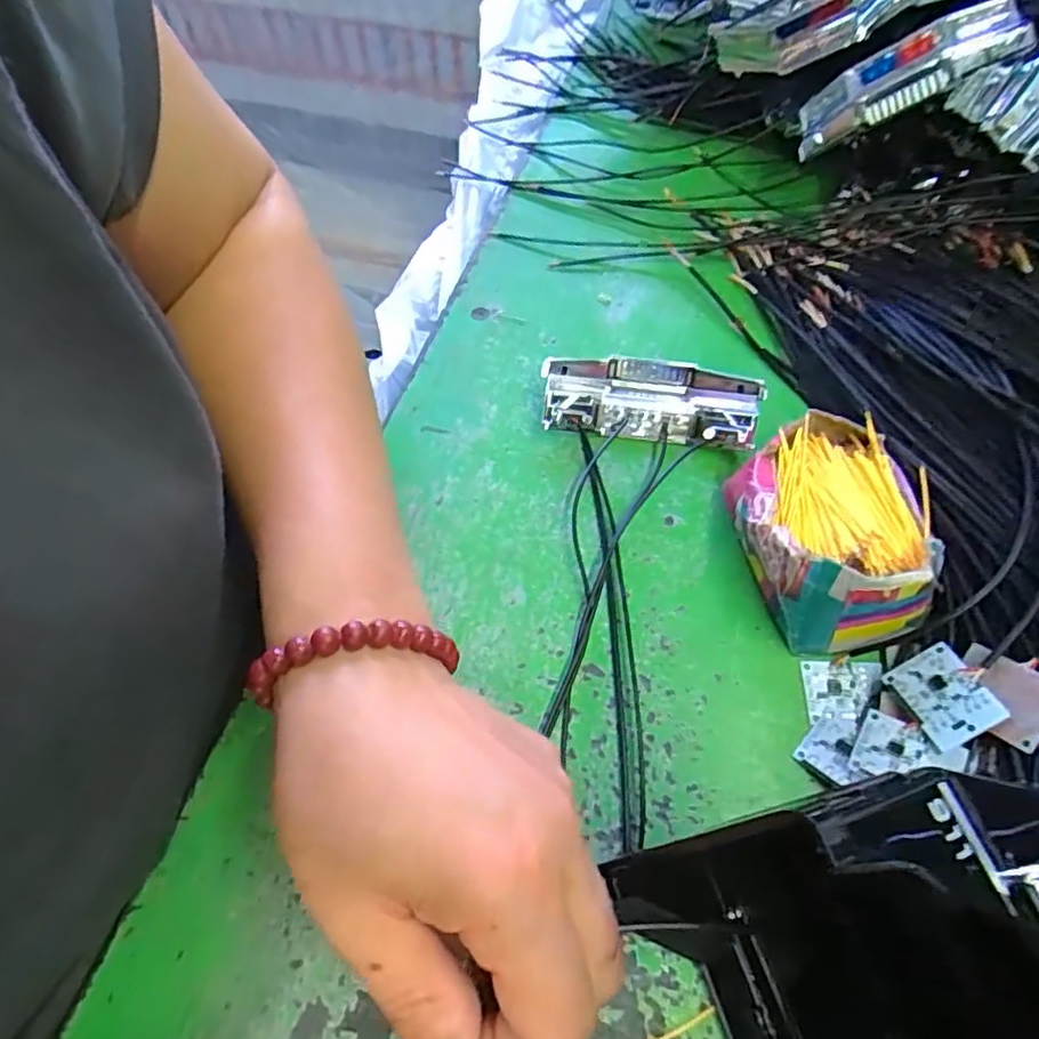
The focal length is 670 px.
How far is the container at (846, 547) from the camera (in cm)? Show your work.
Endpoints: (801, 418), (890, 640)
Real span: about 9.5 cm
Span in the image = sqrt((890 - 801)^2 + (640 - 418)^2) = 239 px
Depth = focal length * real span / span in the image = 670 * 9.5 / 239 = 26.6 cm
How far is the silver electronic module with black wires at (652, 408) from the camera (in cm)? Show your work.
Endpoints: (544, 388), (758, 411)
Real span: about 10.0 cm
Span in the image = sqrt((758 - 544)^2 + (411 - 388)^2) = 215 px
Depth = focal length * real span / span in the image = 670 * 10.0 / 215 = 31.2 cm
